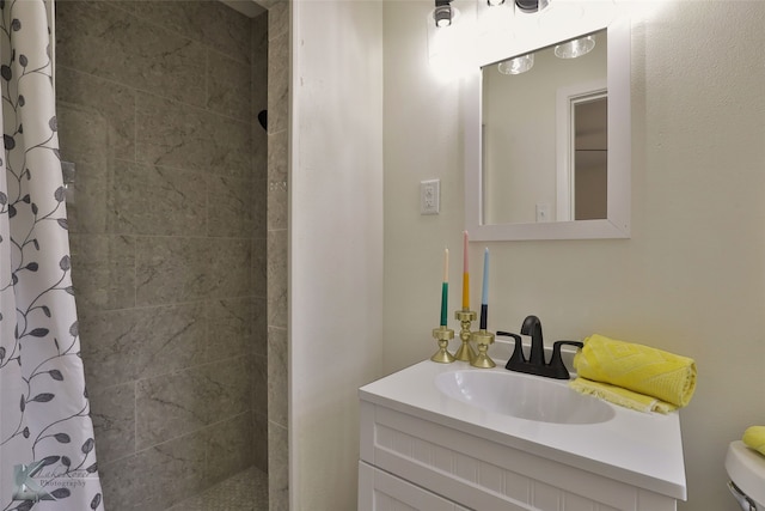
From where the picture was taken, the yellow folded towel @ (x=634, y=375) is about 1.0 m away.
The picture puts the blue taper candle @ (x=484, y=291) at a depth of 1.3 m.
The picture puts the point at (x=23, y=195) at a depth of 1.1 m.
